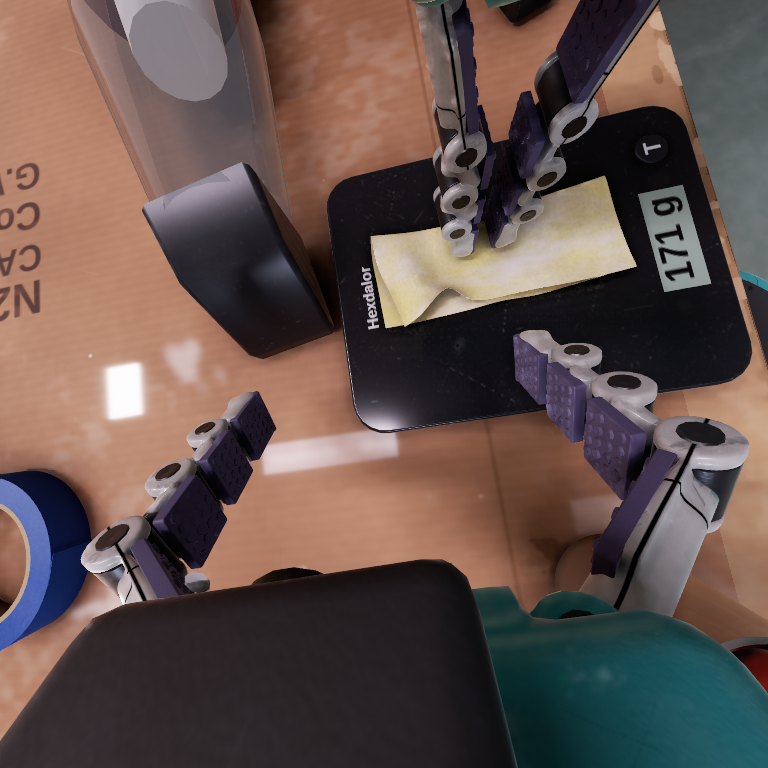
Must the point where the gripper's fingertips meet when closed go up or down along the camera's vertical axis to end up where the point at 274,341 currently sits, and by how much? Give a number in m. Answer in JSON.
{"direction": "up", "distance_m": 0.027}

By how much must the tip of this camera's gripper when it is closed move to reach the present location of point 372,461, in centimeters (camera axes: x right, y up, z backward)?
(-0.8, -5.0, -5.9)

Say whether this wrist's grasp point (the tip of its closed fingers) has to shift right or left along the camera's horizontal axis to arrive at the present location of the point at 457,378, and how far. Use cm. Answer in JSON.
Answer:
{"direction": "right", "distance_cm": 4.2}

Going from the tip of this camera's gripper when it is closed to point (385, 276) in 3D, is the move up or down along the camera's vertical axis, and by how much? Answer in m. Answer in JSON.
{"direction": "up", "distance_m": 0.064}

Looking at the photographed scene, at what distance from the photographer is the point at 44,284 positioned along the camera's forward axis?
258 mm

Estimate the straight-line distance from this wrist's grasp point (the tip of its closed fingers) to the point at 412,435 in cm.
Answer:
6.9

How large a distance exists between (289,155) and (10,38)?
30.6cm

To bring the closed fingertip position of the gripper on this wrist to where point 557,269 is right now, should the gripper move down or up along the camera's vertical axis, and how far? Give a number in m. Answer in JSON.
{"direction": "up", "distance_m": 0.064}

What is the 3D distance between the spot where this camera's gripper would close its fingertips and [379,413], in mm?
48

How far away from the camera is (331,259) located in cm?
22.8

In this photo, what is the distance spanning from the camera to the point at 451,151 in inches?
4.38

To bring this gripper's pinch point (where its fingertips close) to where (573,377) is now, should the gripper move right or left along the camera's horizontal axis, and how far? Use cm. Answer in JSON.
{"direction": "right", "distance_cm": 5.8}

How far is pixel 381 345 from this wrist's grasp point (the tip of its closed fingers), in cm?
5.4

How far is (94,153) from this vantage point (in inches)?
10.44

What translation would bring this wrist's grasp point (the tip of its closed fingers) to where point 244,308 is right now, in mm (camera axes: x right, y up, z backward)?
(-80, 43, -35)

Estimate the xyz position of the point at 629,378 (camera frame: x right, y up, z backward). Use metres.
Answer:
(0.069, 0.002, -0.091)

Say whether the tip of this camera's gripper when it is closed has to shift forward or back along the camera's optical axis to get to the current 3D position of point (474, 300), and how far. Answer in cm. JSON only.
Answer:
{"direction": "forward", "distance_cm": 3.9}

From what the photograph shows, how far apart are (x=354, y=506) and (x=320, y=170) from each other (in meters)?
0.24

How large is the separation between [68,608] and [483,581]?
284mm

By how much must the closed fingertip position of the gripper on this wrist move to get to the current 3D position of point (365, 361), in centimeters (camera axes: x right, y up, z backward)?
(-1.2, 1.4, -4.9)
